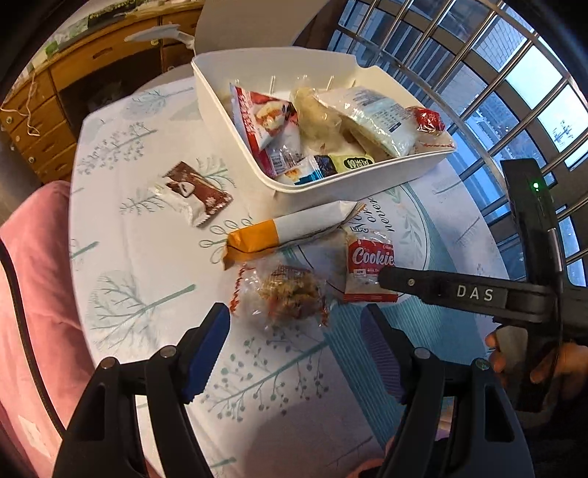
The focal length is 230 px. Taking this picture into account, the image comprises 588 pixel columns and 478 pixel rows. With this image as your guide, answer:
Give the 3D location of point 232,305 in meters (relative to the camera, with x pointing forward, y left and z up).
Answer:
(0.191, 0.053, -0.049)

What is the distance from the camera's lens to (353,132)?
286mm

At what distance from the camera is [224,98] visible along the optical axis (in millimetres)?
239

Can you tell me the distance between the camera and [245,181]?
18.1 cm

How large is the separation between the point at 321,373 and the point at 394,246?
17.0 centimetres

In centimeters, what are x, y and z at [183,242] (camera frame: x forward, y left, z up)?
(20.0, 10.5, 0.7)

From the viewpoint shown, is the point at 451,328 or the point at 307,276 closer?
the point at 307,276

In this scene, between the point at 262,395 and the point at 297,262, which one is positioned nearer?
the point at 262,395

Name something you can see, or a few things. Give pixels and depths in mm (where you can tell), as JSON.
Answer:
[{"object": "barred window", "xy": [496, 74]}, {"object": "white bin", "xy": [331, 184], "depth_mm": 158}, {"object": "orange-and-white pack", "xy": [290, 230], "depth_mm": 180}, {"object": "patterned tablecloth", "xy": [147, 294], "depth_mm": 175}, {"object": "brown chocolate pack", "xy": [193, 193], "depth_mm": 201}, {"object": "pink chair", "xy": [33, 294]}]

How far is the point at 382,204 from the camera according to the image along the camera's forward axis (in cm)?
27.7

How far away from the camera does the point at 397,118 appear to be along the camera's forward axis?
0.780 feet

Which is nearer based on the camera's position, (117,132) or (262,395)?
(262,395)

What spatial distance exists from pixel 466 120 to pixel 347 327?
1.993 ft

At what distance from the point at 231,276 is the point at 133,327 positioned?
4.27 inches

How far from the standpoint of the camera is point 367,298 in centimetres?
21.9

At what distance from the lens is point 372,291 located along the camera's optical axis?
219 millimetres

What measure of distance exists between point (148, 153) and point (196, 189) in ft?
0.351

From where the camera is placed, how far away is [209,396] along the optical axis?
0.157 m
